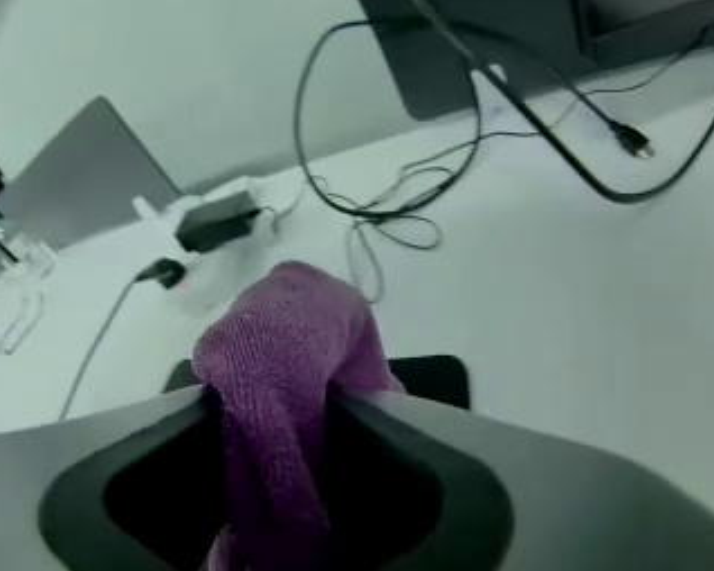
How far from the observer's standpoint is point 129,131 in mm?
438

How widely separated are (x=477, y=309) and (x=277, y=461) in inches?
7.46

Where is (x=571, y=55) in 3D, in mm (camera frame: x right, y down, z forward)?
(250, -232, 301)

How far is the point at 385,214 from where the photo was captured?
1.100ft

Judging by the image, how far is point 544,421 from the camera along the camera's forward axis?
0.19 m

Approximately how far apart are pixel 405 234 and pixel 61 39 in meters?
0.98

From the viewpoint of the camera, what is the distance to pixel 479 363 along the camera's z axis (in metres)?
0.22

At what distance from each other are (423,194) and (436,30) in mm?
177

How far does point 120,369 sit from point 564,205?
0.48 metres

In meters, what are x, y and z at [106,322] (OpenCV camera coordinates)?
(-0.346, 0.069, 0.405)

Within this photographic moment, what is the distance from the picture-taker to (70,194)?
581 millimetres

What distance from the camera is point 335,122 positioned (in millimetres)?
679

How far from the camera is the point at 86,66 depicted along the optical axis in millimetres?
573

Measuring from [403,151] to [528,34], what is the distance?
0.20m

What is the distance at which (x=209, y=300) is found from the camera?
347 millimetres

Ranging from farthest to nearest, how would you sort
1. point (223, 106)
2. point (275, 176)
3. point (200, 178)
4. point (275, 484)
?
point (200, 178)
point (223, 106)
point (275, 176)
point (275, 484)

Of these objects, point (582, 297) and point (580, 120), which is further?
point (580, 120)

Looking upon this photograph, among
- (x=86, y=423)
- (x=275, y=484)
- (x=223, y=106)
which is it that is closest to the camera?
(x=86, y=423)

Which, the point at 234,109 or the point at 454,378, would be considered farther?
the point at 234,109

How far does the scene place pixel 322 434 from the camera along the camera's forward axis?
104 mm

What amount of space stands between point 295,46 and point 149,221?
466 millimetres

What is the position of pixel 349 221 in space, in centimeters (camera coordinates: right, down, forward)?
(-0.7, -6.8, 36.2)

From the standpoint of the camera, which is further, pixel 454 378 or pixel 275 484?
pixel 454 378
